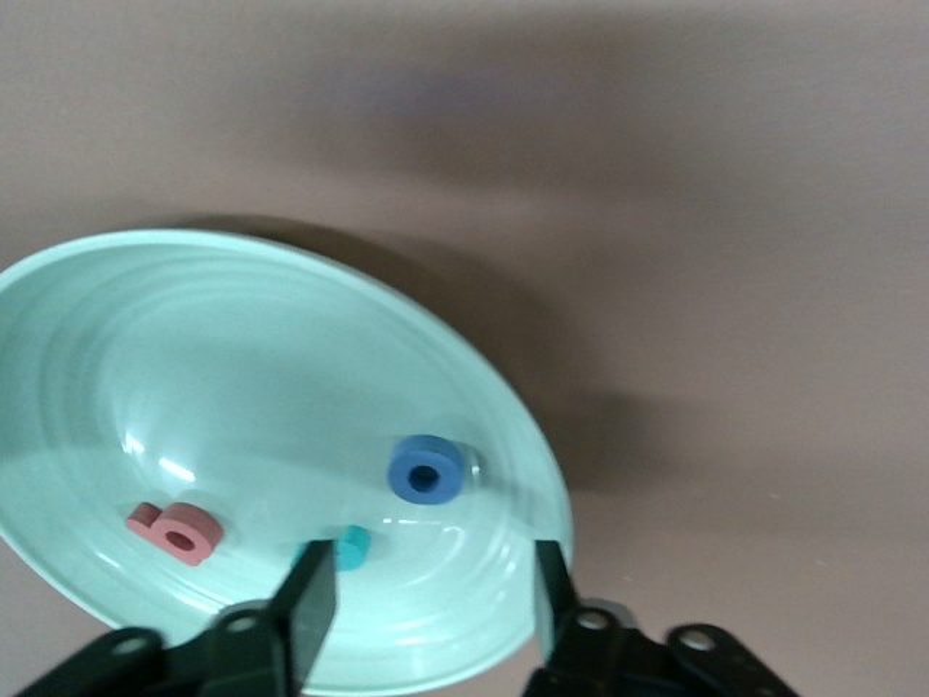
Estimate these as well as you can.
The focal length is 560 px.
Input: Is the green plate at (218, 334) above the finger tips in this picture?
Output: Yes.
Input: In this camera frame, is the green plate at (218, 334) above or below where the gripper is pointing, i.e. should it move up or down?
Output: Up.
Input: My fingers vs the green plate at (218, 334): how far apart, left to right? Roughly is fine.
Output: Left by 7cm.
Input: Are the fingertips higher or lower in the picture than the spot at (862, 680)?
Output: Higher.
